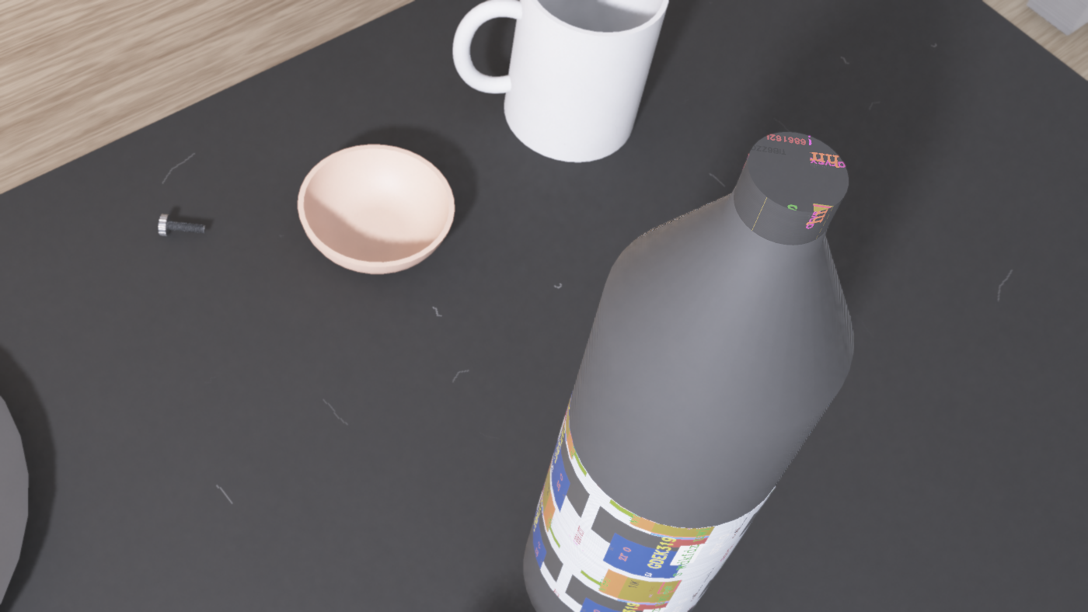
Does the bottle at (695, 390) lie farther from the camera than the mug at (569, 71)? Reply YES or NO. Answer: NO
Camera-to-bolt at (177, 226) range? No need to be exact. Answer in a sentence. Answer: Looking through the camera, the bolt at (177, 226) is about 0.68 m away.
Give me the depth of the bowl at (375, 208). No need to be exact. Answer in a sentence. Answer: From the look of it, the bowl at (375, 208) is 0.71 m from the camera.
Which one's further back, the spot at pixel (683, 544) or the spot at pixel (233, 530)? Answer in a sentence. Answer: Measured from the camera, the farther of the spot at pixel (683, 544) and the spot at pixel (233, 530) is the spot at pixel (233, 530).
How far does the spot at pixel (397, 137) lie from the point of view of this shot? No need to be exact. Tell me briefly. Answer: The spot at pixel (397, 137) sits 0.75 m from the camera.
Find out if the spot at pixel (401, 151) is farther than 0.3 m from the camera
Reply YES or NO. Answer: YES
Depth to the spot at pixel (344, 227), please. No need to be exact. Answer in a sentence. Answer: The spot at pixel (344, 227) lies at roughly 0.70 m from the camera.
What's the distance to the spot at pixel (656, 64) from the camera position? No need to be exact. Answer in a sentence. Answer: The depth at the spot at pixel (656, 64) is 0.81 m.
